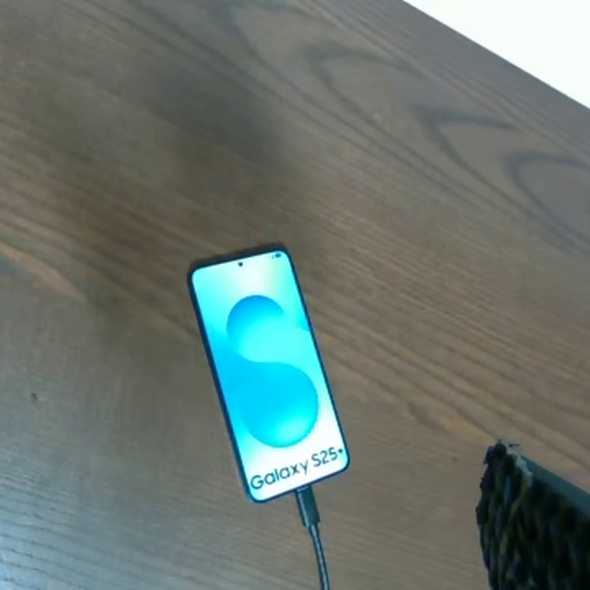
[request] Determine the left-right offset of the phone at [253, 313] from the fingertips. Round it. Reply in plain English.
[reply] I'd say 1 centimeter right.
[request] I'd like the distance from the camera to the phone. Round it. Reply in plain English.
[reply] Maybe 36 centimeters.
